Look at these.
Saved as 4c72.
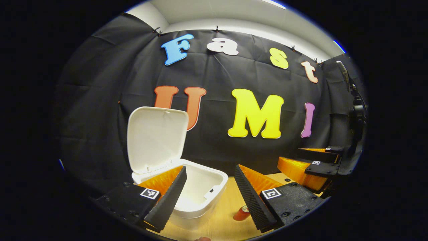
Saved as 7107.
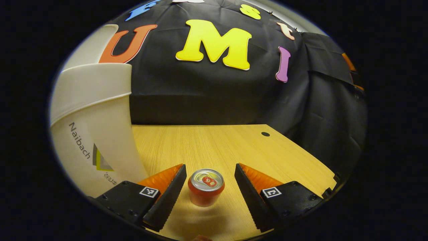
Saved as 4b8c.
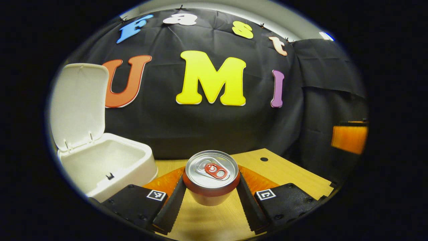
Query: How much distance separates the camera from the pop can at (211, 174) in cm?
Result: 10.5
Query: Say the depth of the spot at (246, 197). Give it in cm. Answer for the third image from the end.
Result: 7.9
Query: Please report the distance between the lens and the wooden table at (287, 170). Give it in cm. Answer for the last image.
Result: 43.0
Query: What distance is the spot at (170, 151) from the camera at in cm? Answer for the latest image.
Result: 49.4
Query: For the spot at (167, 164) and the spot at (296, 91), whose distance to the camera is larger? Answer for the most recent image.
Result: spot at (296, 91)
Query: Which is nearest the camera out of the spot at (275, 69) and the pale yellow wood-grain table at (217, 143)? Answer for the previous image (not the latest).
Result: pale yellow wood-grain table at (217, 143)
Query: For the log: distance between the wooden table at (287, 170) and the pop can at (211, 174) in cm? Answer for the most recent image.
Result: 57.6
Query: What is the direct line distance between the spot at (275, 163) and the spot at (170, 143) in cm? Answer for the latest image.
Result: 60.4
